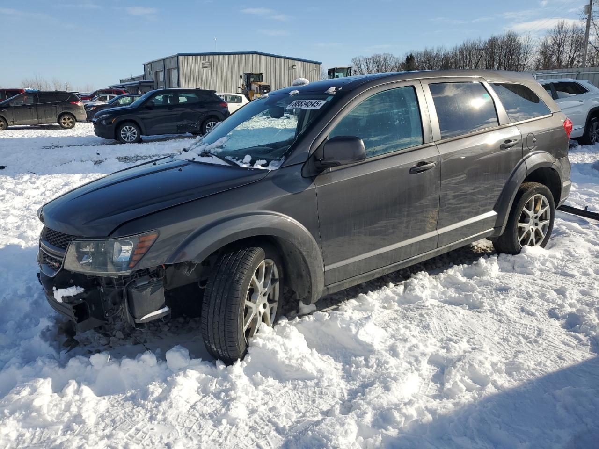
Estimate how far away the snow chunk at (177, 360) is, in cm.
296.9
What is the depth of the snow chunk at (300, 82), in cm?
413.7
